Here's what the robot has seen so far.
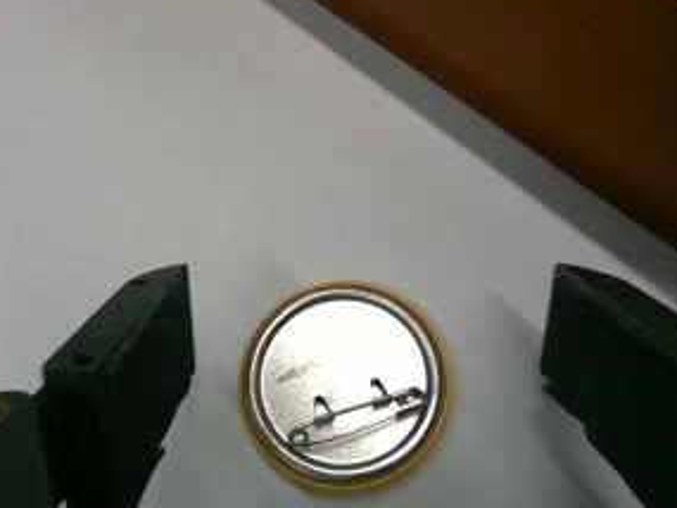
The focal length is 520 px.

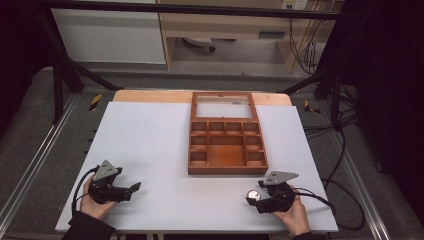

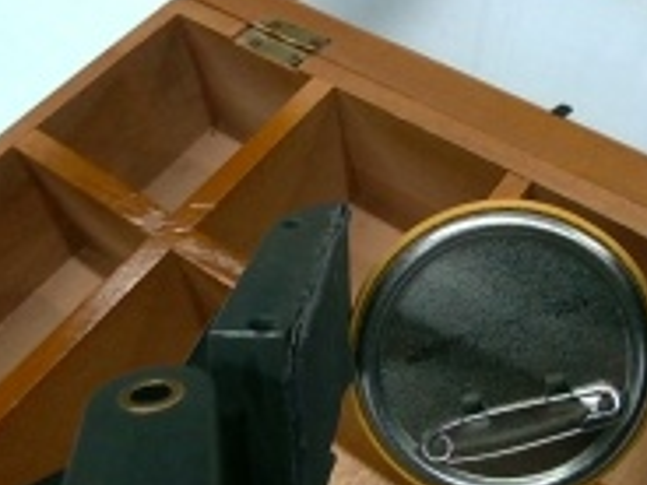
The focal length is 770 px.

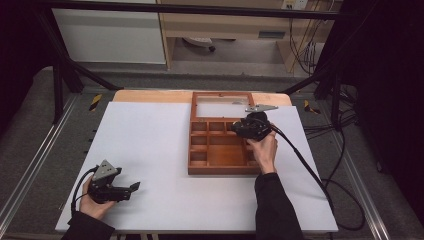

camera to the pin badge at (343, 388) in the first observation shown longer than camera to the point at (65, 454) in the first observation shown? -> yep
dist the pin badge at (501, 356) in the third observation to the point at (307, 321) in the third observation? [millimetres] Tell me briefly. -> Looks like 29 mm.
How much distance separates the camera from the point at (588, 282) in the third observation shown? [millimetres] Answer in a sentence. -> The point at (588, 282) in the third observation shown sits about 90 mm away.
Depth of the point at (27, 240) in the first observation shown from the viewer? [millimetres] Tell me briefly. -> Somewhere near 132 mm.
